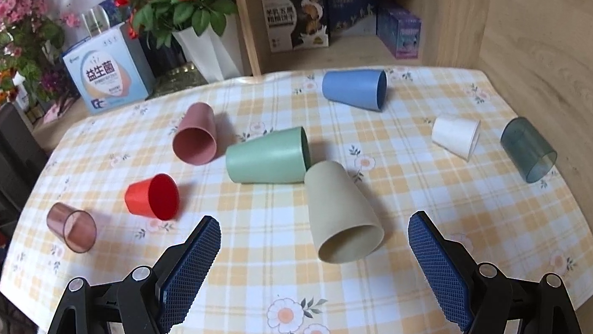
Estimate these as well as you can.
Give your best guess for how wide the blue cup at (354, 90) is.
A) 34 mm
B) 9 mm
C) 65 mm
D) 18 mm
C)
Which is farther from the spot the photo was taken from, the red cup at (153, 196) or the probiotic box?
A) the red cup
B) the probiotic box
B)
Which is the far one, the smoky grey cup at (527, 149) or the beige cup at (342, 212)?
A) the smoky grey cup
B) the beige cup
A)
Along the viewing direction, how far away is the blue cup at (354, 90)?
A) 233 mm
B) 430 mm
B)
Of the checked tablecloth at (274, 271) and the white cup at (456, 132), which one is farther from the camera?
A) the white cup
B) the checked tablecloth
A)
